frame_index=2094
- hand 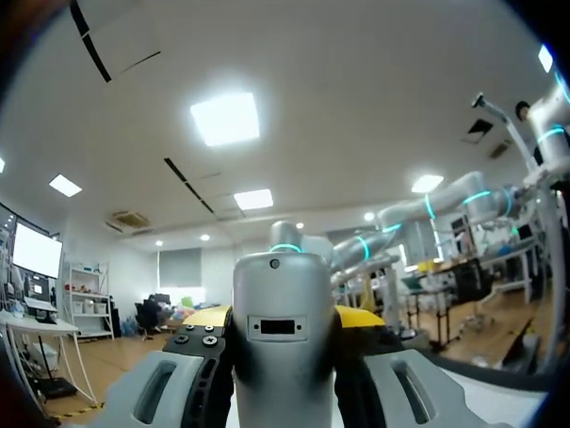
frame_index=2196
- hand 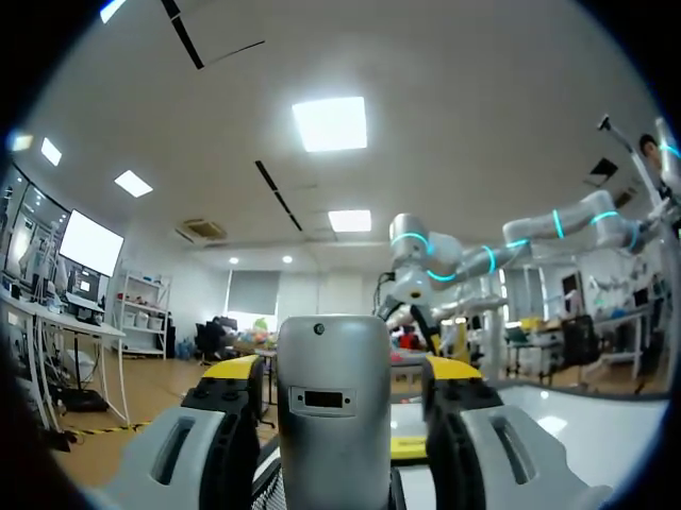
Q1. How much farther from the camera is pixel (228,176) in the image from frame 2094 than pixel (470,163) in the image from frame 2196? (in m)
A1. 0.67 metres.

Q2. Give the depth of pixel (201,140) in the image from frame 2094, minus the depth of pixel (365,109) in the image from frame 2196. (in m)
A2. 0.39 metres.

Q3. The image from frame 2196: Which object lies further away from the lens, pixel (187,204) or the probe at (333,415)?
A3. Pixel (187,204).

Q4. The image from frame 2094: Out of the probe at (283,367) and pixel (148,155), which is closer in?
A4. The probe at (283,367).

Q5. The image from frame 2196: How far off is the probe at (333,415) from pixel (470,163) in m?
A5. 2.70 metres.

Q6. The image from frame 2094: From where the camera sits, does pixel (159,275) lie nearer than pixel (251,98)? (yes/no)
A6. No.

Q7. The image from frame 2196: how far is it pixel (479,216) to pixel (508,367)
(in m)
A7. 2.29 metres.

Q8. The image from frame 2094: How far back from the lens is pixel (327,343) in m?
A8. 0.07 metres.

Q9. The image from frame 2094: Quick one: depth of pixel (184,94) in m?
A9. 1.39 metres.

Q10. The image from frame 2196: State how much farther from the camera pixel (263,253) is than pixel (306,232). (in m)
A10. 0.60 metres.

